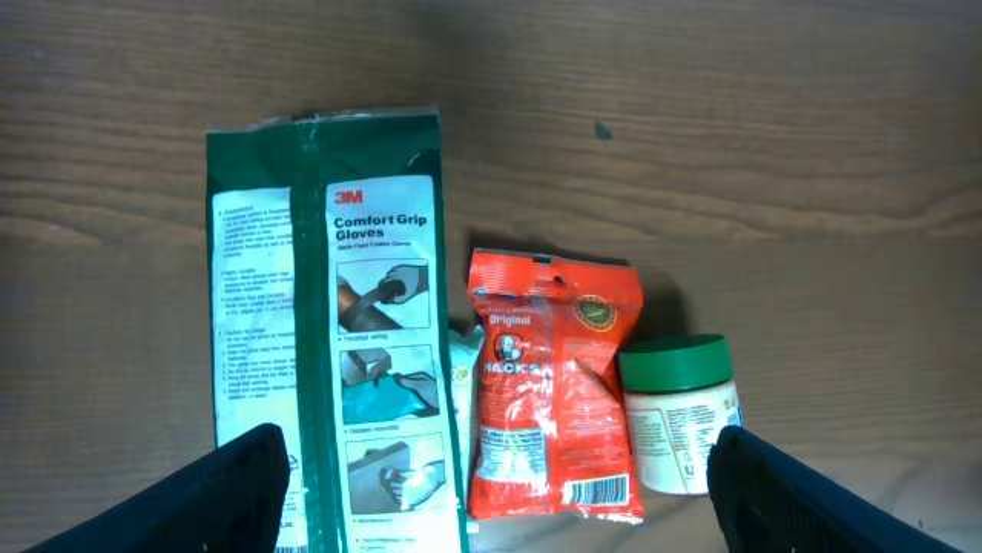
* **fingertips → the green-lidded jar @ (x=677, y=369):** 21.5 cm
* **fingertips → the red snack bag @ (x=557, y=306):** 21.1 cm
* **fingertips → the green glove pack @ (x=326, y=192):** 22.2 cm
